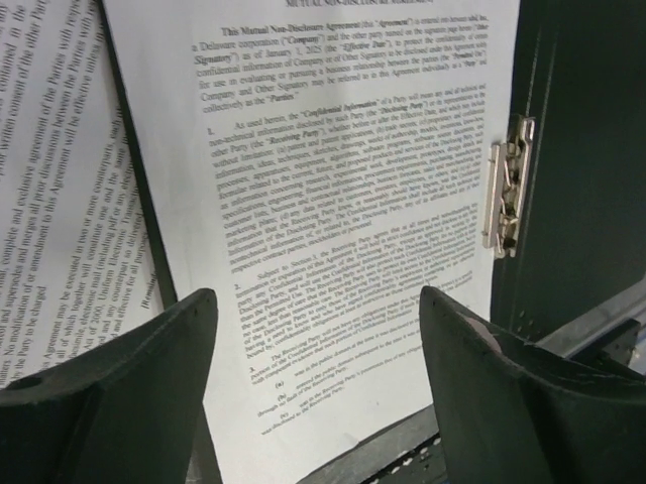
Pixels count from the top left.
Moving straight along its axis, the tool tip reaches the level of the metal clip after 135mm.
With respect to the fingers, the metal clip is located on the right.
